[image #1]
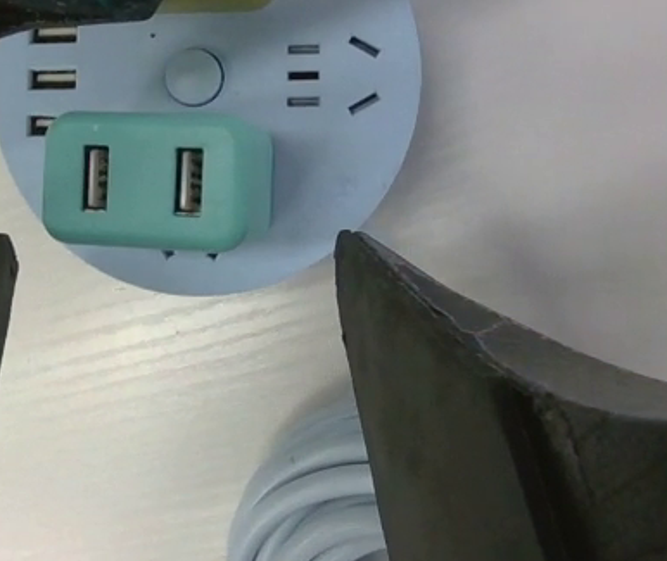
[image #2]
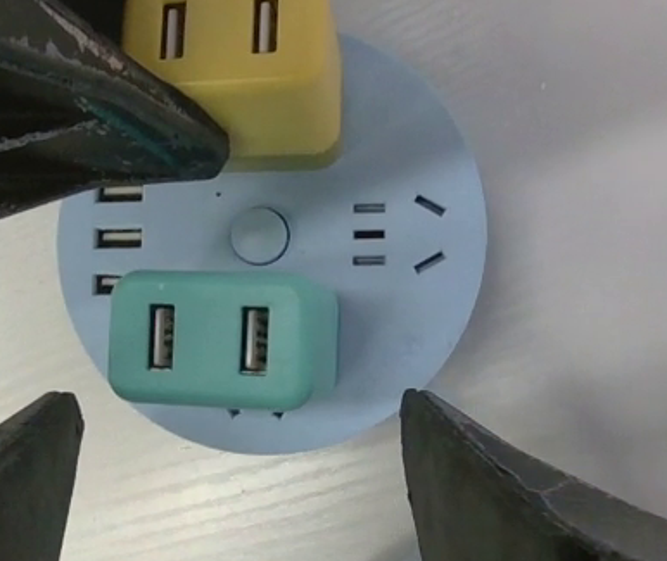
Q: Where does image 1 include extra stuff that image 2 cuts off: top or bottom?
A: Bottom
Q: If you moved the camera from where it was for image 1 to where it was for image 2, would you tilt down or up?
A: Up
